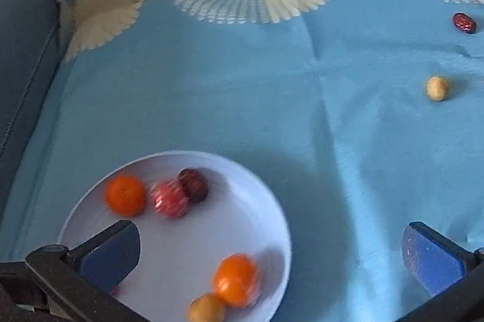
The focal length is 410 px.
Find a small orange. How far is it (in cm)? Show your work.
Pixel: (235, 280)
Edges: (212, 280), (260, 280)
Size in pixels = 260 − 212 = 48 px
True size ≈ 3.4 cm
Distance from the camera = focal length × true size / size in pixels = 410 × 3.4 / 48 = 29.0 cm
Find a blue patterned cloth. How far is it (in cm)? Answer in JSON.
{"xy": [317, 101], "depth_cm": 41.6}
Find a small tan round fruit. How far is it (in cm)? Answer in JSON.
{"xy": [205, 314], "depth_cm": 26.1}
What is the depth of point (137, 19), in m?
0.545
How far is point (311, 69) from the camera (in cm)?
44.6
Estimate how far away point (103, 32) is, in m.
0.538
